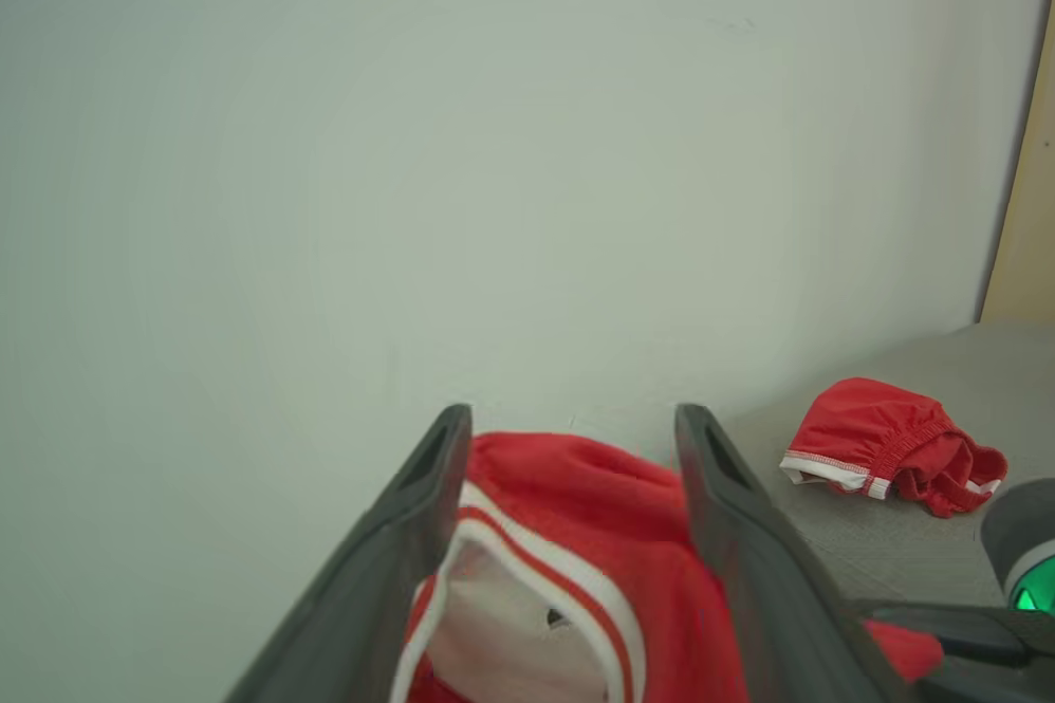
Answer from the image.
(1) The red garment at (876, 440): how long (centimetres)? Tell me briefly.
Solution: close to 19.8 cm
(2) The red garment at (876, 440) is how far from the camera (centimetres)? Tell me briefly.
Solution: 48.1 cm, roughly.
